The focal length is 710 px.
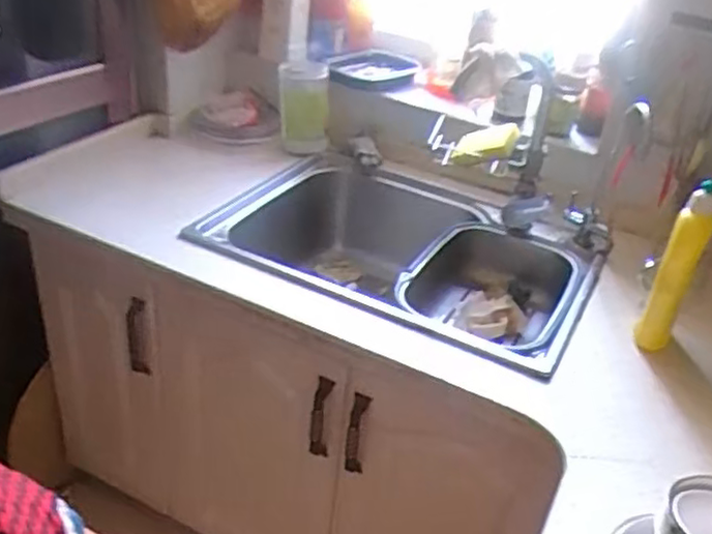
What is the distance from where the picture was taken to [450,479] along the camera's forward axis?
1057 mm

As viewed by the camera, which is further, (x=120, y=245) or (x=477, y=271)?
(x=477, y=271)

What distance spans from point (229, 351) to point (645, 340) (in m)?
0.671

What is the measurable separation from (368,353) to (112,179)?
0.654 m

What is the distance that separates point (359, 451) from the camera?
110.7cm

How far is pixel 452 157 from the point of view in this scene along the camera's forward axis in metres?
1.237

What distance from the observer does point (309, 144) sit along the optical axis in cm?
138.9

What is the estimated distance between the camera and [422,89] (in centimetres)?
138.1

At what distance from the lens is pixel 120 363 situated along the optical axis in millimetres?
1331

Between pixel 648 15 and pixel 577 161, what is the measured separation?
257 mm

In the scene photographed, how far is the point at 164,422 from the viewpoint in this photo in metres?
1.377

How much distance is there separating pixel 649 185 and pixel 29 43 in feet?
3.329

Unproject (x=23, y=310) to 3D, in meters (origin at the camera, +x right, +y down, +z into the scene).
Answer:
(-0.639, 0.085, 1.378)

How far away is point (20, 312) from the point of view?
4.532 feet

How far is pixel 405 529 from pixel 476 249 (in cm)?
49.0

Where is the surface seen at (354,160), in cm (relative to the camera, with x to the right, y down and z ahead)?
(-0.3, -20.4, 136.0)

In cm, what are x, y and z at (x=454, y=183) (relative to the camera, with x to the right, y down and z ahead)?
(19.6, -16.5, 139.2)

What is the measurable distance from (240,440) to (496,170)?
0.664 m

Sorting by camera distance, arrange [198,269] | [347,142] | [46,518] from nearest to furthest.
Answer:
[46,518], [198,269], [347,142]

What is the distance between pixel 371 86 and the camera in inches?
54.48

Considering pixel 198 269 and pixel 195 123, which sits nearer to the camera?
pixel 198 269

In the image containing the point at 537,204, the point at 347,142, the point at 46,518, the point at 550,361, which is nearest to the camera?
the point at 46,518
